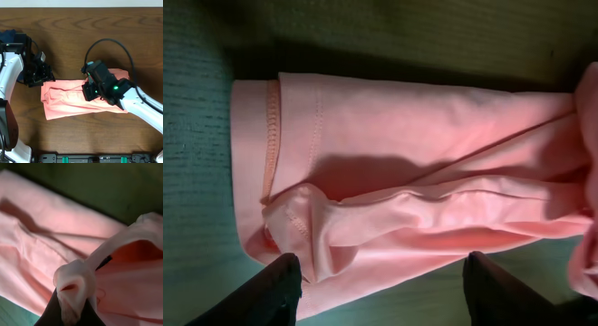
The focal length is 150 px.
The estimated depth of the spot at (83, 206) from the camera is 18.3 cm.
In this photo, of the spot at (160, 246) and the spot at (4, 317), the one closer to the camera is the spot at (160, 246).
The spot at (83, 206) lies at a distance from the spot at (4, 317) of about 20.2 cm.
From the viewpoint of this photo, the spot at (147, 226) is 15.3 cm away.
